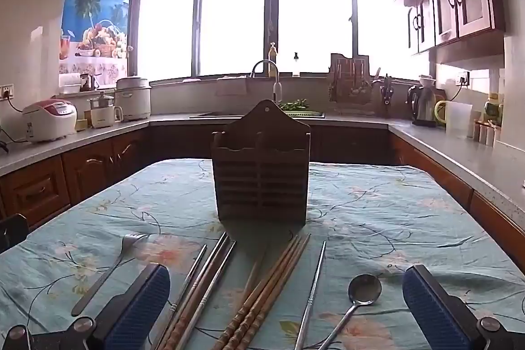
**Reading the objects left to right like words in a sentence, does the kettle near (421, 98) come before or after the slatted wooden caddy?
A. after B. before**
A. after

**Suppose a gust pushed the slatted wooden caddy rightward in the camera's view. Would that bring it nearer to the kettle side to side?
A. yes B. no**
A. yes

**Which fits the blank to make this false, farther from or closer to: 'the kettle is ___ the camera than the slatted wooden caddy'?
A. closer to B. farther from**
A. closer to

